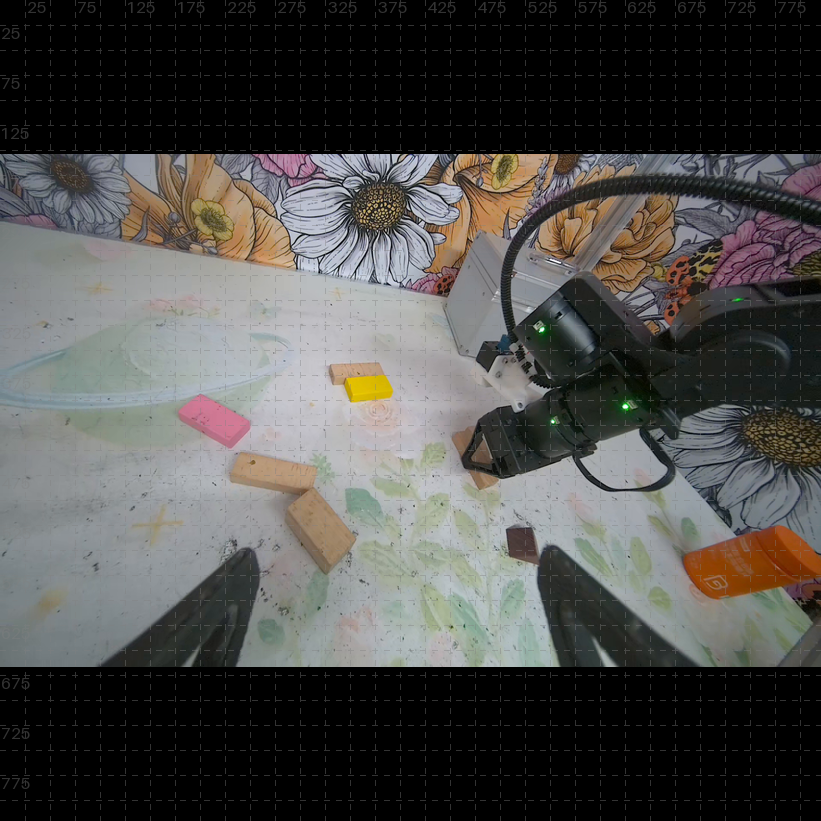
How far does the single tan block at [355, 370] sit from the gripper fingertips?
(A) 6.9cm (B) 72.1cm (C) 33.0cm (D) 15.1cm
(C) 33.0cm
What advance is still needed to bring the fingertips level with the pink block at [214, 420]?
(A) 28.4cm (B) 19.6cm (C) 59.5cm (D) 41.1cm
(B) 19.6cm
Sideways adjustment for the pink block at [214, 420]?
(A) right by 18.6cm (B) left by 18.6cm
(B) left by 18.6cm
